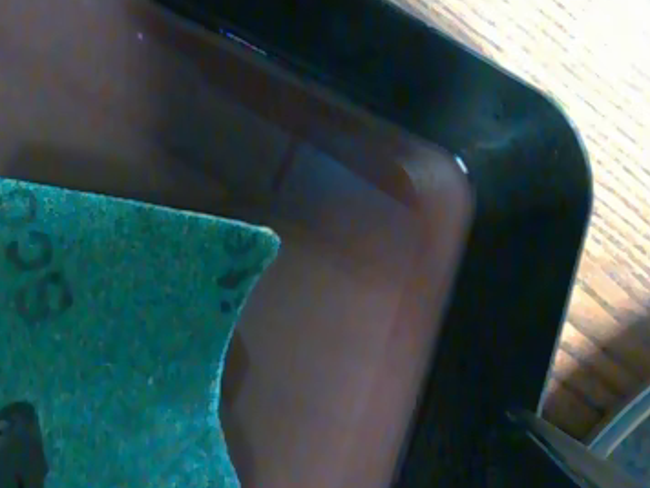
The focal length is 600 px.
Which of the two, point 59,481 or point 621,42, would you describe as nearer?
point 59,481

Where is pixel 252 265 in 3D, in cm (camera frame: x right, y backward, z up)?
(-1.6, -13.2, -0.5)

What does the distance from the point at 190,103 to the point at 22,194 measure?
0.188 feet

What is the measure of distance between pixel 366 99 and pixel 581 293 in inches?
4.13

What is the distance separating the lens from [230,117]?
16.3 centimetres

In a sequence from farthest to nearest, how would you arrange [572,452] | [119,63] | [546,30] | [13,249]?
[546,30], [119,63], [13,249], [572,452]

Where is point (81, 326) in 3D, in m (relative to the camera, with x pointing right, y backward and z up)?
(-0.050, -0.117, -0.017)

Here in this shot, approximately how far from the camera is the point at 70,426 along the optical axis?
11.5cm

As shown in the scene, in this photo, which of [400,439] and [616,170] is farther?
[616,170]

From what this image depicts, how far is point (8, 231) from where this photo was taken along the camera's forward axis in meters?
0.114

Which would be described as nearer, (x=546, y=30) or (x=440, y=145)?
(x=440, y=145)

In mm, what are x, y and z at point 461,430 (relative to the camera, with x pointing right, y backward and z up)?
(37, -167, -51)

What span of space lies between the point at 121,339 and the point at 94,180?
0.048 m

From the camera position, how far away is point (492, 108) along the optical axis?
0.165 meters

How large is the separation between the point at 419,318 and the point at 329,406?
39 millimetres

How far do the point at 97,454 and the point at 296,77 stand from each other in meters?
0.113

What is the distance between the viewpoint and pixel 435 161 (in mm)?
190

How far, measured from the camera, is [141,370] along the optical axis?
122mm

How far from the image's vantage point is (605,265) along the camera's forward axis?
0.729 ft

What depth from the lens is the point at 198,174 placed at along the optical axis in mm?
159

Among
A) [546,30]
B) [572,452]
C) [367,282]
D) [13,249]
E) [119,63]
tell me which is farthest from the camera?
[546,30]

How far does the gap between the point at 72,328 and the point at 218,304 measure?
3.1cm

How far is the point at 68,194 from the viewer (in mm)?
118
